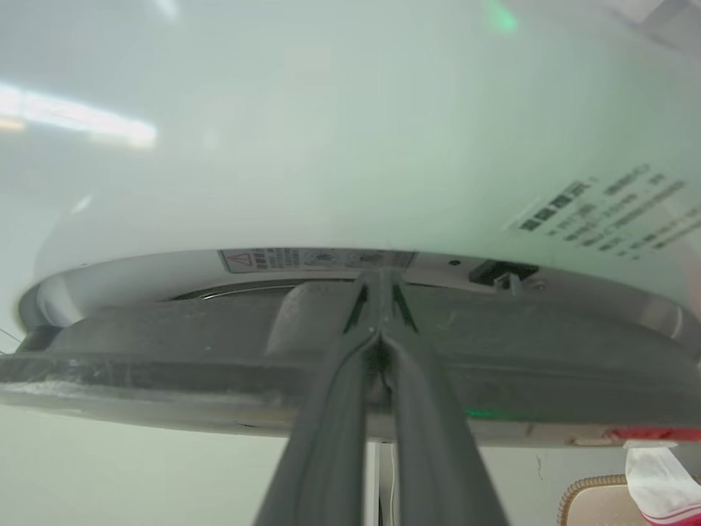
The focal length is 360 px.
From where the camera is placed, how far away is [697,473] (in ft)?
1.10

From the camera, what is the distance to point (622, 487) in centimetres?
39.7

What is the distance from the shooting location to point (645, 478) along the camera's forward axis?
35.8cm

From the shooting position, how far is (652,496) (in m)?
0.36
